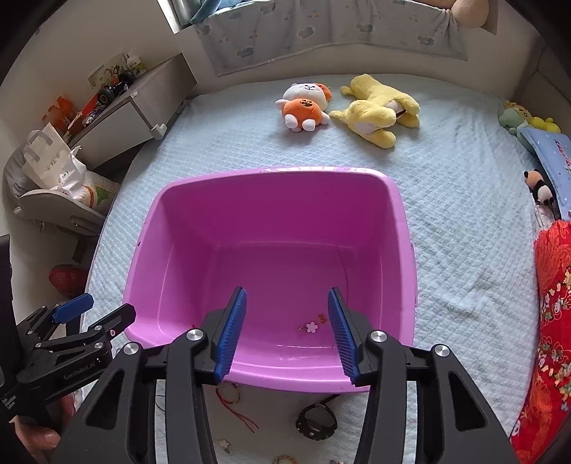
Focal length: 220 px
**Question:** I want the one farther from the camera, the point at [337, 412] or the point at [312, 110].
**Answer:** point at [312, 110]

**Question:** distance camera the point at [434, 270]
In centimetres, please. Roughly is fine.
**Answer:** 36

**Question:** Find the real distance, not the image one, between the point at [337, 412] and the point at [407, 296]. In centimetres, please. Roughly is fine.
**Answer:** 26

**Question:** the camera and the point at [407, 296] less than 30 centimeters apart? (Y/N)
**Answer:** Y.

**Question:** Is the point at [302, 302] further away from the camera than the point at [165, 293]? (Y/N)
**Answer:** Y.

**Question:** camera to the point at [305, 295] distance pls
In centimetres, please. Roughly is fine.
**Answer:** 39

